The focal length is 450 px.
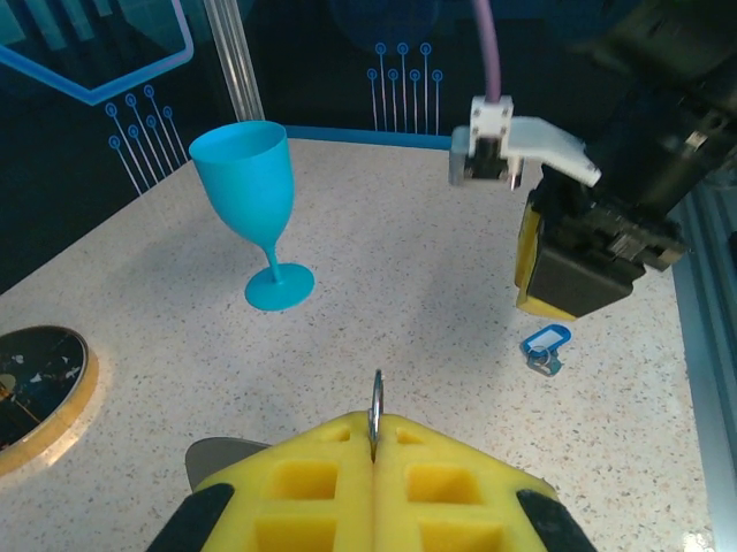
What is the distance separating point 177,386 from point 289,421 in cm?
11.3

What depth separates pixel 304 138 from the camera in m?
0.808

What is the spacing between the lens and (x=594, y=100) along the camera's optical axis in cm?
62.6

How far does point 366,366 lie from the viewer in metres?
0.389

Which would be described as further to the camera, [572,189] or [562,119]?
[562,119]

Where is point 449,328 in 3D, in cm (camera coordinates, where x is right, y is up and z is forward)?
(7.5, -4.9, 41.3)

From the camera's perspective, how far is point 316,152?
0.728 meters

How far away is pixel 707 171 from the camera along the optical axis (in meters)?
0.220

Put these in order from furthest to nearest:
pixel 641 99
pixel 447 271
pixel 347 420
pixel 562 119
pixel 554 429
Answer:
1. pixel 562 119
2. pixel 447 271
3. pixel 554 429
4. pixel 641 99
5. pixel 347 420

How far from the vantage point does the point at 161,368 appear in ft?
1.346

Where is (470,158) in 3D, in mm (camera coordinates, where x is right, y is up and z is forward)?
(55, 63, 240)

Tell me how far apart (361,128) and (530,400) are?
1.962ft

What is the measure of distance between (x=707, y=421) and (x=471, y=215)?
312 mm

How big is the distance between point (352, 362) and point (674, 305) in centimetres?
29.7

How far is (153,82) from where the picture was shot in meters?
0.666

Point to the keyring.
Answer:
(374, 405)

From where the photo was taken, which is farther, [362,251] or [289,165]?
[362,251]

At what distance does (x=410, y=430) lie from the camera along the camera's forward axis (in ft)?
0.267
